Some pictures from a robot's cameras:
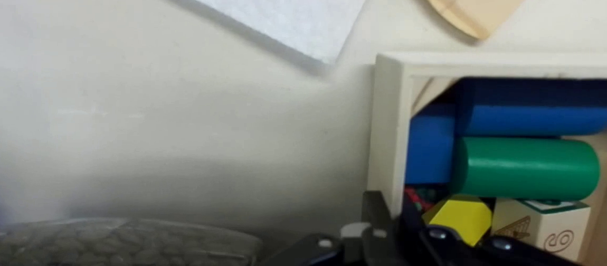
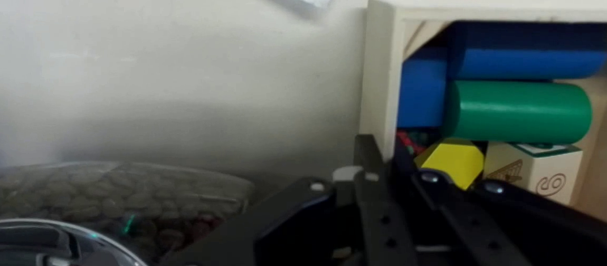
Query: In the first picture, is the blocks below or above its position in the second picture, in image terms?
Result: below
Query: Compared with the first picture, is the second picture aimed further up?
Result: no
